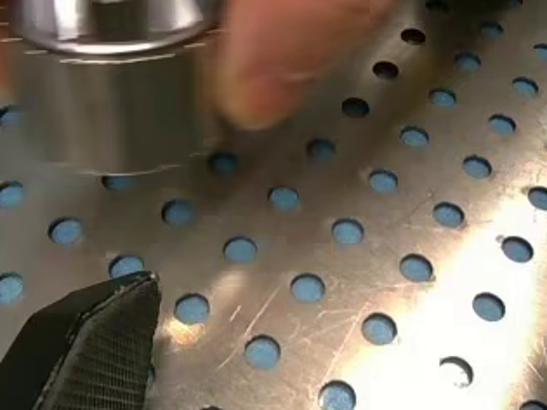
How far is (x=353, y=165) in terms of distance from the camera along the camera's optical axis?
0.14 m

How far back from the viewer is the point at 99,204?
0.451 feet

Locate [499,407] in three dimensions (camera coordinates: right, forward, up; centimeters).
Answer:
(3.8, 11.4, -3.4)

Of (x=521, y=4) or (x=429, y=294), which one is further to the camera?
(x=521, y=4)

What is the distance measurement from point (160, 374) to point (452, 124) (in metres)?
0.08

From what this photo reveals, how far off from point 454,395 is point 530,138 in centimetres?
6.5

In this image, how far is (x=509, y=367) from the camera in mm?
119

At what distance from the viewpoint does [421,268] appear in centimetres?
13.2

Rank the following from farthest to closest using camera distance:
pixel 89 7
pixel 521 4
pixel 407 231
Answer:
pixel 521 4
pixel 407 231
pixel 89 7

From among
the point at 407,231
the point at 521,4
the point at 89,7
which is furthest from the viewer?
the point at 521,4

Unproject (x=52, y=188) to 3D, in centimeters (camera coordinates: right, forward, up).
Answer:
(-4.4, 13.9, 0.3)

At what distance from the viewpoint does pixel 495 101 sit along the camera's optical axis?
0.513ft

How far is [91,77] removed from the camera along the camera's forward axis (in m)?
0.10

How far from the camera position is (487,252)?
132 millimetres

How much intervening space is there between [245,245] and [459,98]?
2.49 inches

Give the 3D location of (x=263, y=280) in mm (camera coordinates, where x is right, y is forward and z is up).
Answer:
(-2, 128, -14)

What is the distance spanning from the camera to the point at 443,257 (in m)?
0.13

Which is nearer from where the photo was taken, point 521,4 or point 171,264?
point 171,264

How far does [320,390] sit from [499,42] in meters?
0.10

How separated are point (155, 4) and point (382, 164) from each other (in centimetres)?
5.9

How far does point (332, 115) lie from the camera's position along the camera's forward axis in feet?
0.50

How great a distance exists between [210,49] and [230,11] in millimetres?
14

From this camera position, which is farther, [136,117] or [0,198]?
[0,198]
